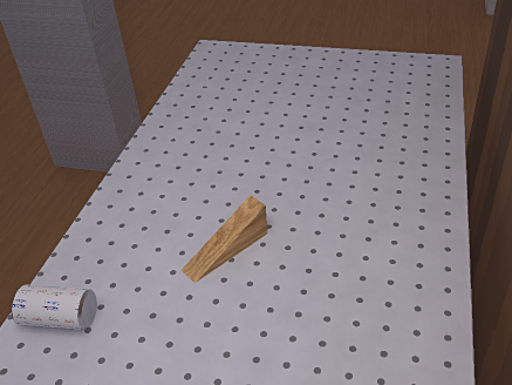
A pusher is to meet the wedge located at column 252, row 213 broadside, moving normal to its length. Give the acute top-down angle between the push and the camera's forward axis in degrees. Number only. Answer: 41
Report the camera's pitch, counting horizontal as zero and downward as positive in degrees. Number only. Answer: 41
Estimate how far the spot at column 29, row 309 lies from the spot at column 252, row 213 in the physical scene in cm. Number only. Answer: 41.0
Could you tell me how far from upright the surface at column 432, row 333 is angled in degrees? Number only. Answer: 90
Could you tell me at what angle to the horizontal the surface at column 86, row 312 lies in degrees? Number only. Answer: 88
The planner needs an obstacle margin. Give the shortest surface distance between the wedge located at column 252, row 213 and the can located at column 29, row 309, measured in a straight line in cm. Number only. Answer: 15.6
